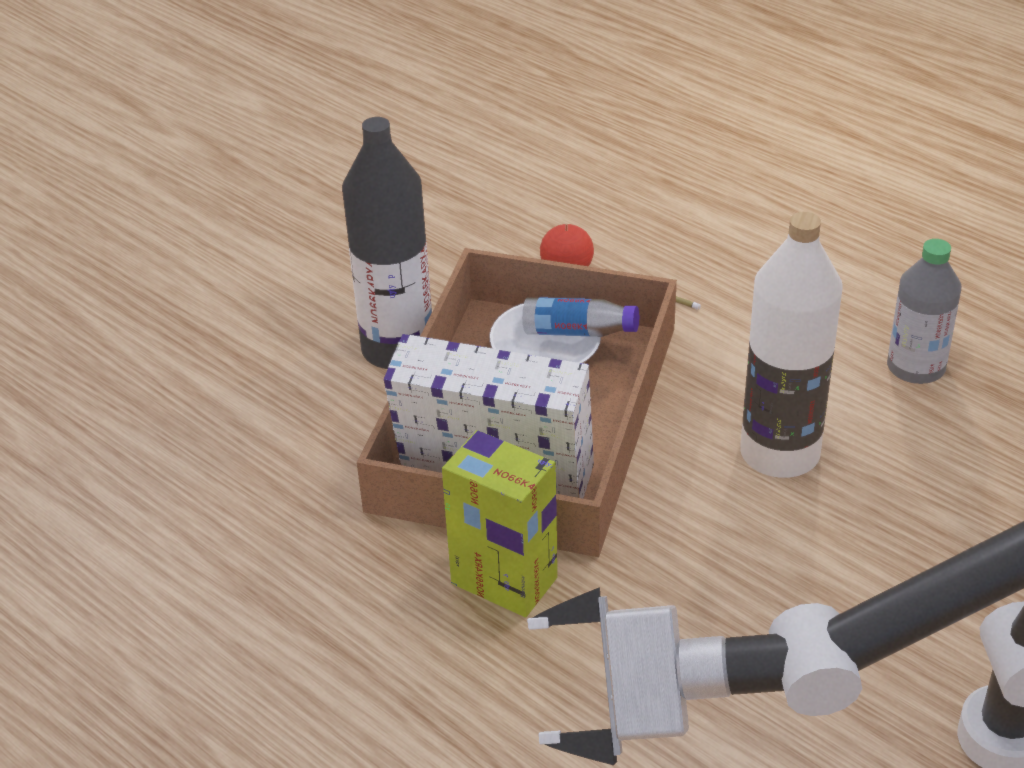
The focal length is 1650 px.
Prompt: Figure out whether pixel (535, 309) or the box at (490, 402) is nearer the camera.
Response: I'd say the box at (490, 402).

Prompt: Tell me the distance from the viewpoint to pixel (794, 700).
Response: Depth: 1.33 m.

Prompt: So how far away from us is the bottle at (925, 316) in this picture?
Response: Approximately 1.83 m.

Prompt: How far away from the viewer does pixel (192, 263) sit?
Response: Somewhere near 2.10 m.

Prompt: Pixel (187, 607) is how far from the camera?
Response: Roughly 1.67 m.

